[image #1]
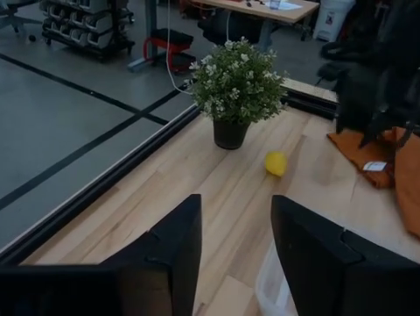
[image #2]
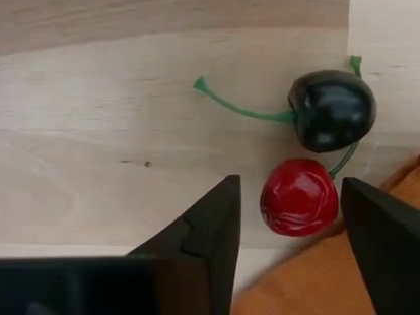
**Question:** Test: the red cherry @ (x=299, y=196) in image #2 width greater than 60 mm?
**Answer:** No

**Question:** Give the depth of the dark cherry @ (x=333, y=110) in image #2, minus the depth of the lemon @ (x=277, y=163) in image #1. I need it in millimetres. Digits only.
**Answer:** -465

